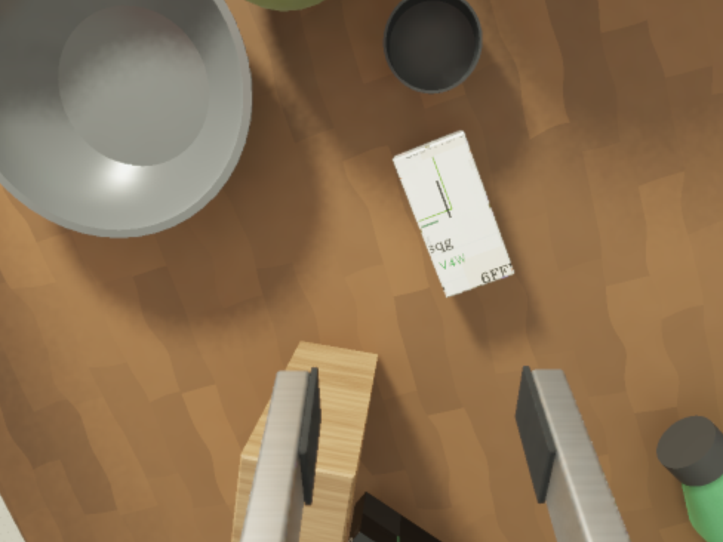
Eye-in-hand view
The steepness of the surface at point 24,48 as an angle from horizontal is 42°.
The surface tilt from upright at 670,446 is 0°.
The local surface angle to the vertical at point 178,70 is 90°.
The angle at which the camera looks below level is 73°.
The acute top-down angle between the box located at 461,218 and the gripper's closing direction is 68°.
